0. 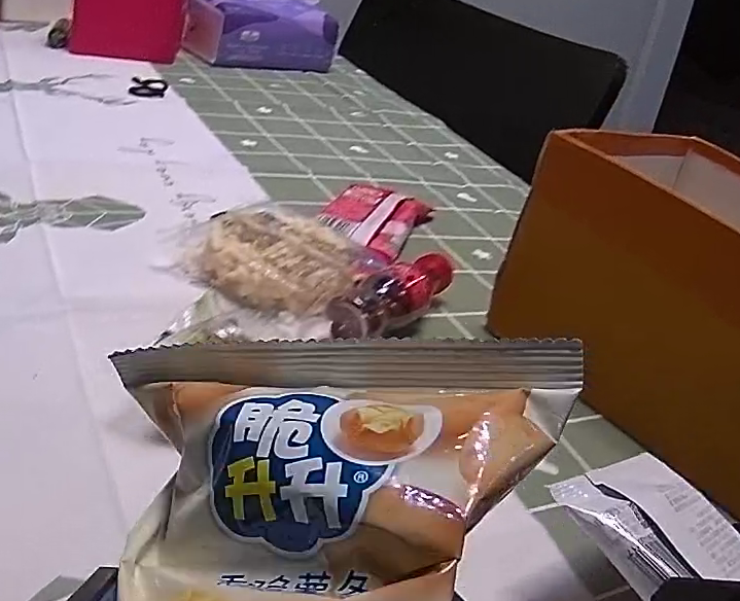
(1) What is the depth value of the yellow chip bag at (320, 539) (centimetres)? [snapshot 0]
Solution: 12.1 cm
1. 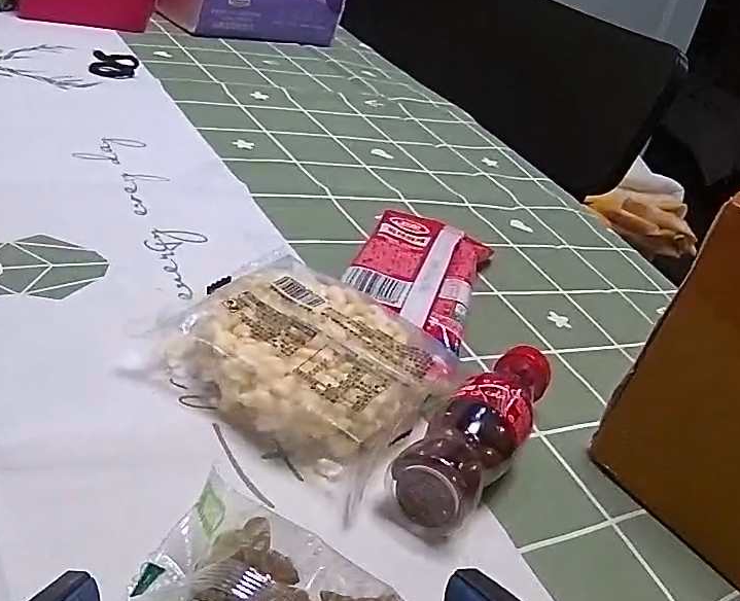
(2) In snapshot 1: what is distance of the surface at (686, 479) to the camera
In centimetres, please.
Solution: 26.1 cm
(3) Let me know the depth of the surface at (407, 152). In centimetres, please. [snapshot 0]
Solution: 67.4 cm
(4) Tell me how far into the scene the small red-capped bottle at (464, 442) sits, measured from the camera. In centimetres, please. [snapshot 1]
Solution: 23.6 cm
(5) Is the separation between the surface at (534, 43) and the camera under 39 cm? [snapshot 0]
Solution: no
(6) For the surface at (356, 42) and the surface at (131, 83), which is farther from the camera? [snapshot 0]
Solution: the surface at (356, 42)
